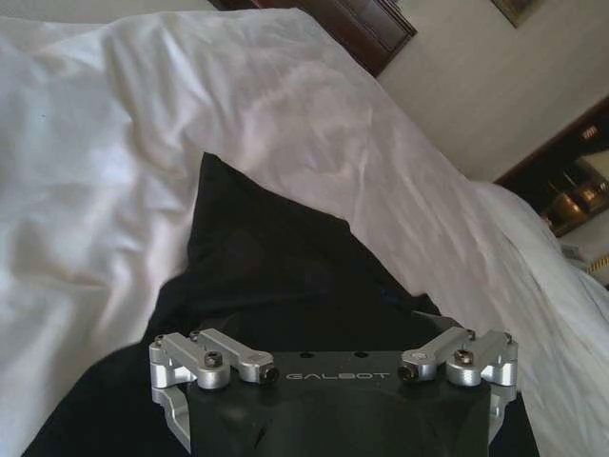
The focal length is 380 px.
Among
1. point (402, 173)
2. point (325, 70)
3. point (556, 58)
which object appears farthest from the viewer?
point (556, 58)

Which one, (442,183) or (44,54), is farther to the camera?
(442,183)

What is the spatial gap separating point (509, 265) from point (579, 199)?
1.764 m

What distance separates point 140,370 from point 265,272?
124mm

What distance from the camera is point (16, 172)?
240 mm

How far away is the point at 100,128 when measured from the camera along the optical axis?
1.017ft

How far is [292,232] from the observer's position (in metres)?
0.394

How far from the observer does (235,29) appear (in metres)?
0.764

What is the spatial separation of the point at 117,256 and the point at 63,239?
0.033 meters

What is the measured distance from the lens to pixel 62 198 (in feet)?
0.836

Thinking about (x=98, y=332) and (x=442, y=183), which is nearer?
(x=98, y=332)

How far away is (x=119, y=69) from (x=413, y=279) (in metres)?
0.446

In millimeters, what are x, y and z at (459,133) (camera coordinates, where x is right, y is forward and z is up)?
(1388, 3396, 910)

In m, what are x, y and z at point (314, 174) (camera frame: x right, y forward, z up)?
(0.011, 0.518, 0.082)

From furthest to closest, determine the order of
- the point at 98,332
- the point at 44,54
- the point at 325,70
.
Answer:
the point at 325,70 > the point at 44,54 > the point at 98,332

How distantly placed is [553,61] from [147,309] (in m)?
3.740

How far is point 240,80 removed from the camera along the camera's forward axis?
54.6cm

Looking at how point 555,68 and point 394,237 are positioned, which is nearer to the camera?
point 394,237

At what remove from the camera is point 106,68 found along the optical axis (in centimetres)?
34.7

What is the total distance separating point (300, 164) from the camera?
0.509 metres

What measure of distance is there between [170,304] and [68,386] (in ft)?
0.238

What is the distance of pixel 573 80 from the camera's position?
303.5 centimetres

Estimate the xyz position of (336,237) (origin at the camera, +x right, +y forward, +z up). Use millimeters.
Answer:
(35, 440, -4)
